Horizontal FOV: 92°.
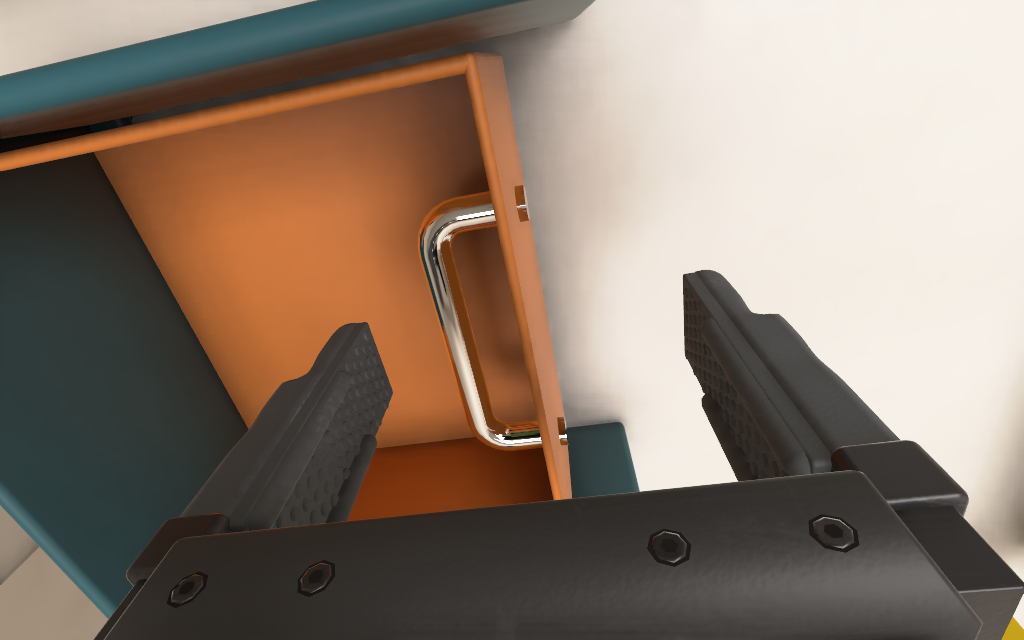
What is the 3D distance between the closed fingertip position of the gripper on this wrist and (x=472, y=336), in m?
0.042

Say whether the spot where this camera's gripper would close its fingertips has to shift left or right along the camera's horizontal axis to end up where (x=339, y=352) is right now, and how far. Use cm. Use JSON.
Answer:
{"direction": "left", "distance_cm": 5.3}

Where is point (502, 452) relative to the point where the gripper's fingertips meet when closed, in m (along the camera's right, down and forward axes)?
(-0.010, 0.067, 0.115)

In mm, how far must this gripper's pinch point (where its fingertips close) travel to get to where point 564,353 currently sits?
119

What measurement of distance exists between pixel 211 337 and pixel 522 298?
0.665ft

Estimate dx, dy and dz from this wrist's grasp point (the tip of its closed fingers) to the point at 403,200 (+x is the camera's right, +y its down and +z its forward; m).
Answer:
(-0.053, -0.059, 0.067)

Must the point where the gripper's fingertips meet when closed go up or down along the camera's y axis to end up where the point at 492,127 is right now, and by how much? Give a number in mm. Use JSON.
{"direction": "up", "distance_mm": 53}

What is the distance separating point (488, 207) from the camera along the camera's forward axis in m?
0.162

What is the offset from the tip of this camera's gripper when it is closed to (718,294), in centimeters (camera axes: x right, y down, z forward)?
(4.8, -1.2, -2.8)

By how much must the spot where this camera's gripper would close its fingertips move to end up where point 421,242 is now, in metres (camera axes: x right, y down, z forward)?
(-0.036, -0.032, 0.016)

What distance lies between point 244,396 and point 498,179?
0.747ft

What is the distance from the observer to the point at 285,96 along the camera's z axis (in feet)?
0.372

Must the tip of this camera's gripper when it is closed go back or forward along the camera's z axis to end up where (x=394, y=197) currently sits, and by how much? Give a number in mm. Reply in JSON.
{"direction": "forward", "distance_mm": 66}

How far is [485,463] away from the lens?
0.863 ft

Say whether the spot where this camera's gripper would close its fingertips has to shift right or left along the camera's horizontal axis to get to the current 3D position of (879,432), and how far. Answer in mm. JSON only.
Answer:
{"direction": "right", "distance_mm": 53}

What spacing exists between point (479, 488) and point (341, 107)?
0.186m

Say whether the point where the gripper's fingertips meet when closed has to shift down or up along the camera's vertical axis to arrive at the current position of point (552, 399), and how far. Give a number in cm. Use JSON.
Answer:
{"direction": "down", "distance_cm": 2.6}

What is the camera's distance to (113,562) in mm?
198

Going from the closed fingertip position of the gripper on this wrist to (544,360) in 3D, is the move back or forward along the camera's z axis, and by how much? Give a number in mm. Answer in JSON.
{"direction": "forward", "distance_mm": 32}

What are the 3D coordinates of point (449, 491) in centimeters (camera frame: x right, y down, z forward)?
(-3.2, 8.7, 25.0)
